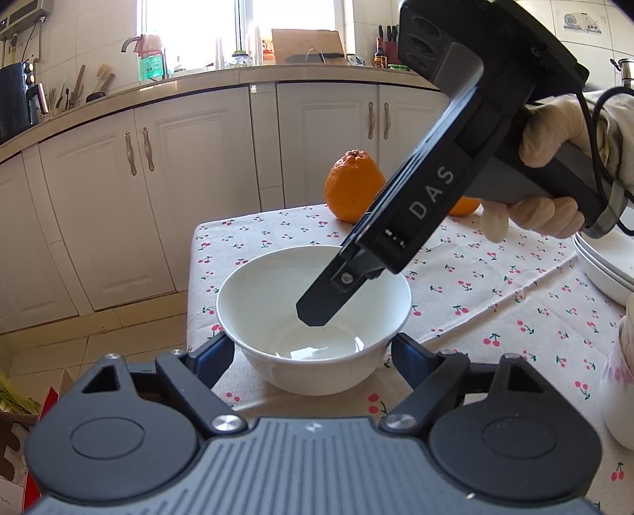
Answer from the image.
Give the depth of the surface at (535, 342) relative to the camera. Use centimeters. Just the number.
18.3
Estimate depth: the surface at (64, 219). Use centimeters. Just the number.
72.9
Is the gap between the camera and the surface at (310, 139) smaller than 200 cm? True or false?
true
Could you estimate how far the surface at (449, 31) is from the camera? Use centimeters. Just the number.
9.1
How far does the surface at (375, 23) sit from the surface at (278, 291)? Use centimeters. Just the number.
171.0
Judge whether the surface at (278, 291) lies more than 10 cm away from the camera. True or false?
true
